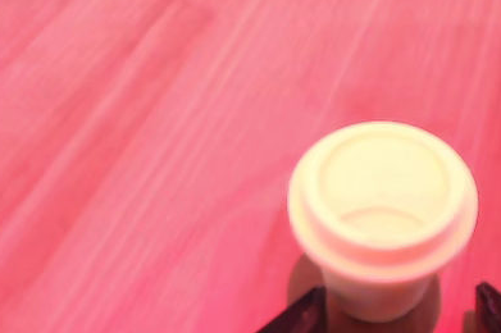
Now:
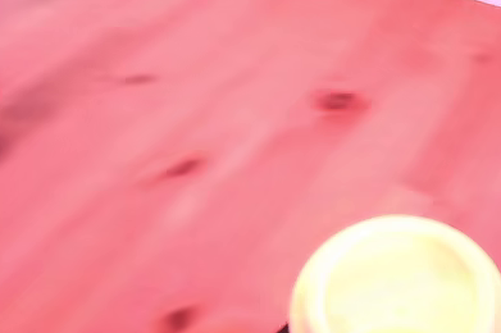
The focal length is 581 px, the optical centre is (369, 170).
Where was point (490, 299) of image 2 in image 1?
moved
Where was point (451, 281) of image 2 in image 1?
moved
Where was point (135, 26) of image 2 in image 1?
out of view
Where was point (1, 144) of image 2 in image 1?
out of view
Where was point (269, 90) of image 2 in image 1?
out of view
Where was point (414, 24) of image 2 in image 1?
out of view
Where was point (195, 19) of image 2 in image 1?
out of view
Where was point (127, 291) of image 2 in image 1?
out of view
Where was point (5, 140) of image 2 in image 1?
out of view
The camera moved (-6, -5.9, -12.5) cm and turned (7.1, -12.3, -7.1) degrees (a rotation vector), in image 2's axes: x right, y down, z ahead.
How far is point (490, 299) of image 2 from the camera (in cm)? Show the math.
Match in image 1: it moved, so can't triangulate
Estimated depth ≈ 8.9 cm
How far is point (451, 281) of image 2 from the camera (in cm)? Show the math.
Match in image 1: it moved, so can't triangulate
Estimated depth ≈ 9.3 cm
